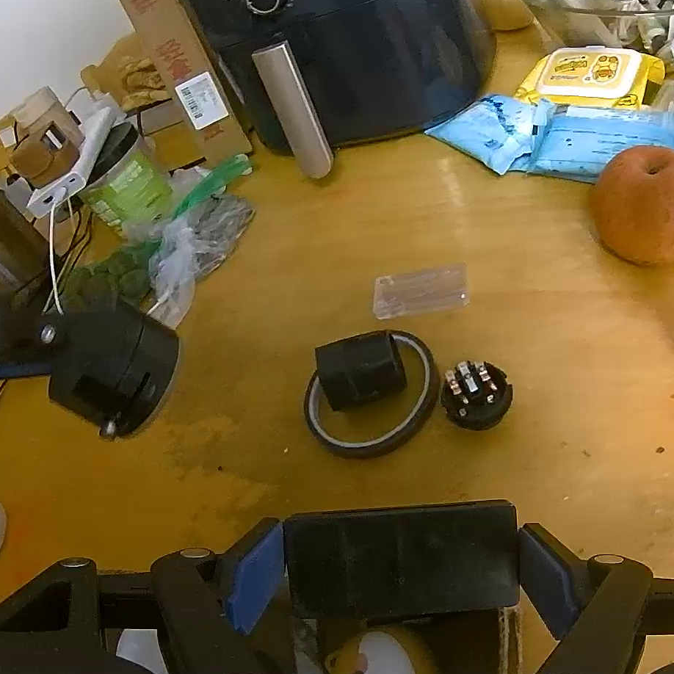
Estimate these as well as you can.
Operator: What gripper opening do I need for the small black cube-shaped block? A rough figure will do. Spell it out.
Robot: forty-nine millimetres
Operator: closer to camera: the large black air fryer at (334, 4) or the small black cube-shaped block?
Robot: the small black cube-shaped block
